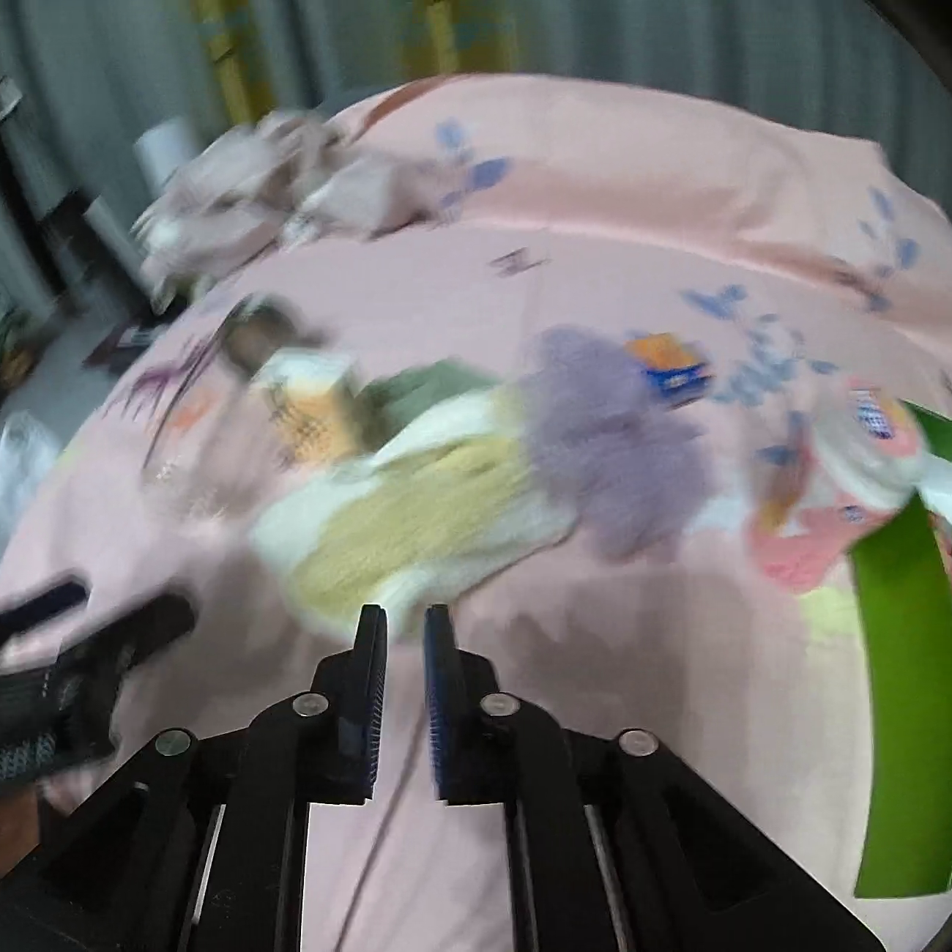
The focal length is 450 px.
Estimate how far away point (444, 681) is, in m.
0.090
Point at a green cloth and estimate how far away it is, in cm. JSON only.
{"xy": [389, 401], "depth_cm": 27.0}
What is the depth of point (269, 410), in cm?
32.3
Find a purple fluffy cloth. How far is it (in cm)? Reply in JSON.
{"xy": [605, 444], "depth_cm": 16.6}
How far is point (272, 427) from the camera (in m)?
0.312
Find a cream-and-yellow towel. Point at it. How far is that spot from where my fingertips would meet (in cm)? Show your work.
Where the fingertips would meet: pixel (412, 626), depth ≈ 12.9 cm
Cream-and-yellow towel: pixel (406, 526), depth ≈ 18.6 cm
Forward = object depth − fingertip depth = 18.6 − 12.9 = 5.7 cm
Right of the fingertips ≈ -0.2 cm
Down from the fingertips ≈ -2.6 cm
Straight-line distance = √(forward² + right² + down²) = √(5.7² + (-0.2)² + (-2.6)²) = 6.3 cm
